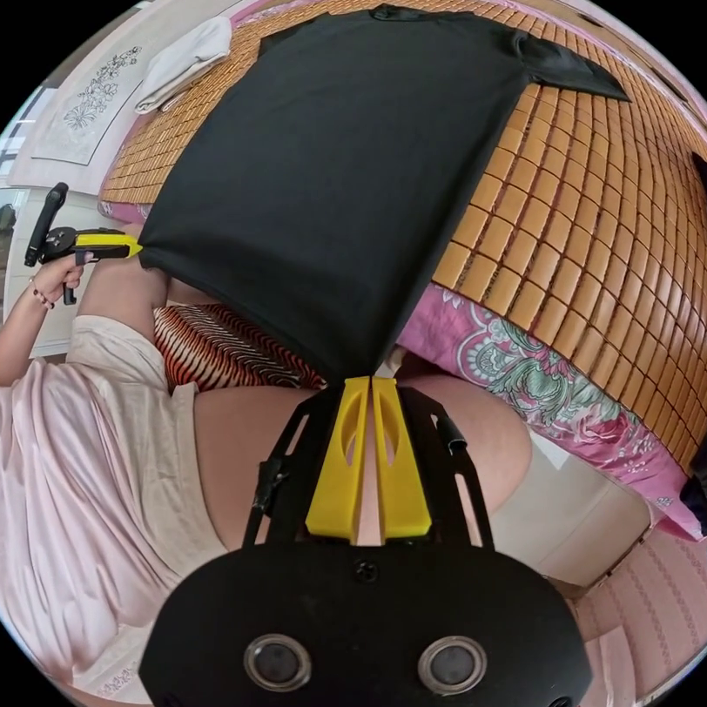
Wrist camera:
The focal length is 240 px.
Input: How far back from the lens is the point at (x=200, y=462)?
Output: Approximately 19.5cm.
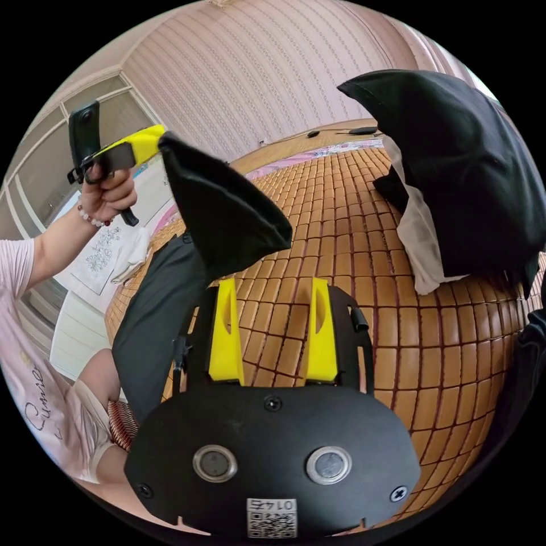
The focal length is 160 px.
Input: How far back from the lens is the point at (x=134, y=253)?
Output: Approximately 65.6cm.
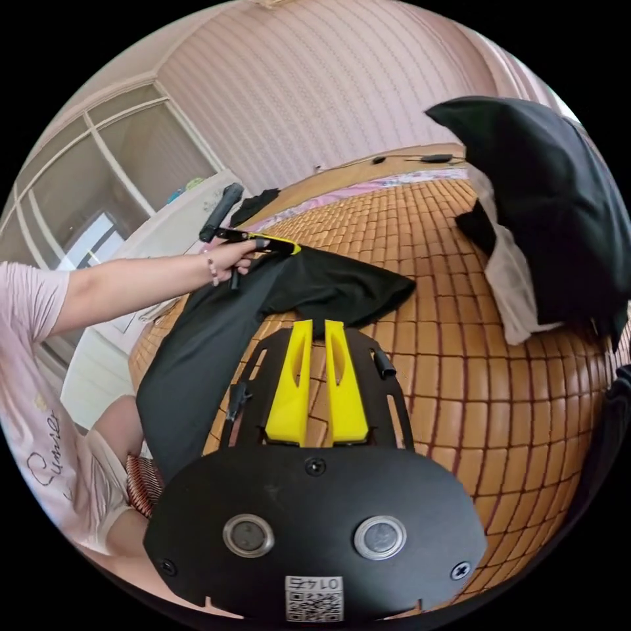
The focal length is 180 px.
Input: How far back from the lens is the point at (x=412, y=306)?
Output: Approximately 19.9cm.
